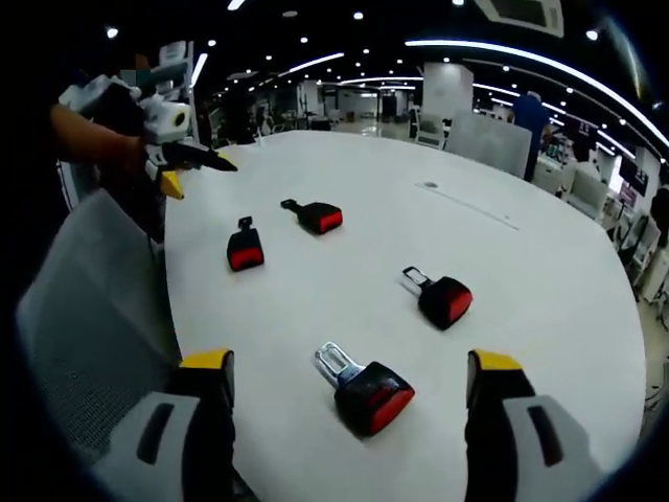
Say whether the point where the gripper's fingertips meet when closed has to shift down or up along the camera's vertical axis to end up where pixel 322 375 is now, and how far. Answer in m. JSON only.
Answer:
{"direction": "down", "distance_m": 0.040}

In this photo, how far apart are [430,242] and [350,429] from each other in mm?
281

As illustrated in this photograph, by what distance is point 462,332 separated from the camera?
0.654 feet

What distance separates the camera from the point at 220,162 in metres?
0.304

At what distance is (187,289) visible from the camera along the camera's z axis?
252 millimetres

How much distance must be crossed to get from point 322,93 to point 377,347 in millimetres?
6824

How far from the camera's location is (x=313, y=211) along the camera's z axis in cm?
34.8

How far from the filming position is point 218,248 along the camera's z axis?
0.323m

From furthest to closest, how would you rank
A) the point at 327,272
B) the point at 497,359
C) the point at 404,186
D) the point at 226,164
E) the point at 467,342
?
the point at 404,186 → the point at 226,164 → the point at 327,272 → the point at 467,342 → the point at 497,359

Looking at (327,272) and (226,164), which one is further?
(226,164)

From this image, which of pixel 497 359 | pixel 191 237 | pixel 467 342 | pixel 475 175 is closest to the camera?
pixel 497 359

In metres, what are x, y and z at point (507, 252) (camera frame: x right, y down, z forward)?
(0.282, -0.010, 0.304)

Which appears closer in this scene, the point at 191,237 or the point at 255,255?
the point at 255,255

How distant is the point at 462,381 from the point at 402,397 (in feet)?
0.235

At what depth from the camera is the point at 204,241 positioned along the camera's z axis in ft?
1.127

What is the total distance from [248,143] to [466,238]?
147.7cm

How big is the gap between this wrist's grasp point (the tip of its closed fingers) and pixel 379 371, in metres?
0.040

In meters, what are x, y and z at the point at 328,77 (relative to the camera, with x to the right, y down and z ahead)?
(-0.403, -5.270, 4.889)

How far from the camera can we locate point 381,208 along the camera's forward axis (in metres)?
0.415

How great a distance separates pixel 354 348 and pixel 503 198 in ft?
1.996

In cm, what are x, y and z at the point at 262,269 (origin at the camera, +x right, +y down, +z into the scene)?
(-10.6, 1.5, 28.2)

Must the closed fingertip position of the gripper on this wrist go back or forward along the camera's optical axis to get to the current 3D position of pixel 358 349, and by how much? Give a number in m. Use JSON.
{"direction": "forward", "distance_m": 0.067}

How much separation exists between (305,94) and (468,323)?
265.04 inches

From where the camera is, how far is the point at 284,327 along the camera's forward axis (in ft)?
0.695

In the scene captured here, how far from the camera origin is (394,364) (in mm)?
179

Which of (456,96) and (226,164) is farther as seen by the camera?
(456,96)

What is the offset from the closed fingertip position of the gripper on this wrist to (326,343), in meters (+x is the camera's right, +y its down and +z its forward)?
(-0.019, 0.019, 0.073)
